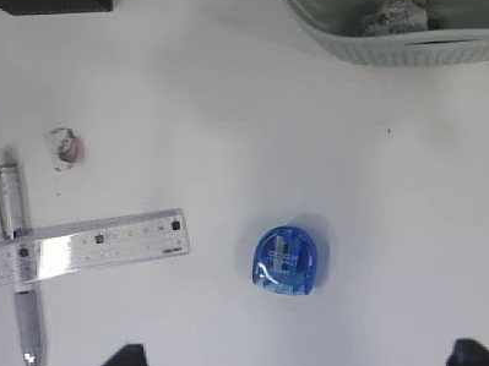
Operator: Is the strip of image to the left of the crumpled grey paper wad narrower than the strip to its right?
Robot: no
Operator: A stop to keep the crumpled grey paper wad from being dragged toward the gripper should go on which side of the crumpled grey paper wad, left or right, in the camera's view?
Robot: left
